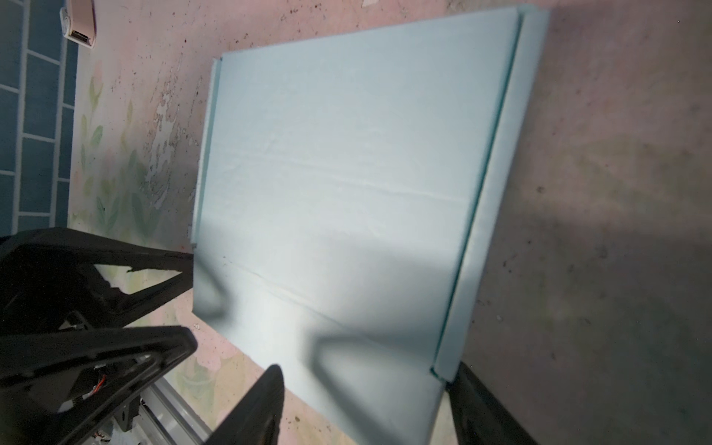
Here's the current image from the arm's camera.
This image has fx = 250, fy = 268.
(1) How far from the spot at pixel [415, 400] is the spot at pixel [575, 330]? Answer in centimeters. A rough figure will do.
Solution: 7 cm
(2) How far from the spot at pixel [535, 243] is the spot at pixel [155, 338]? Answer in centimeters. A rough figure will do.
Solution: 16 cm
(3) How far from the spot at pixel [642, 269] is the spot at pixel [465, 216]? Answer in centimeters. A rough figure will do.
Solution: 7 cm
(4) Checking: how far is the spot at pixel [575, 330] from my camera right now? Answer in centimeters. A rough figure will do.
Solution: 9 cm
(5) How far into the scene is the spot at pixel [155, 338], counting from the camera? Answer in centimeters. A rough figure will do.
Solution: 11 cm
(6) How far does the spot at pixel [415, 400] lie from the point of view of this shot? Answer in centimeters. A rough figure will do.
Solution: 8 cm
